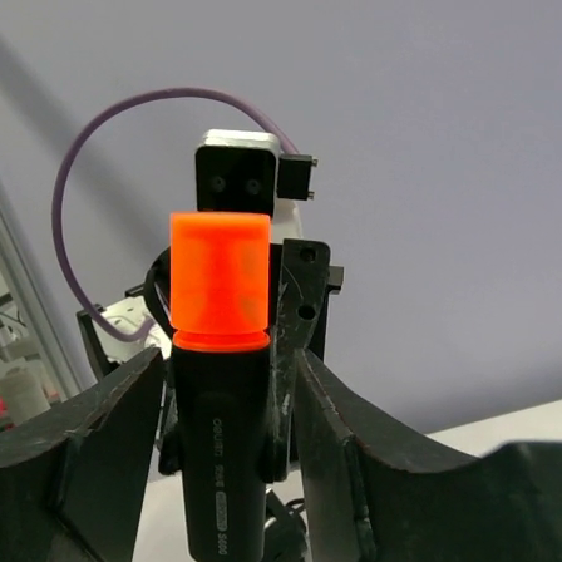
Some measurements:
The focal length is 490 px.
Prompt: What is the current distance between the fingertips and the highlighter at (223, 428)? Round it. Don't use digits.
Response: Two centimetres

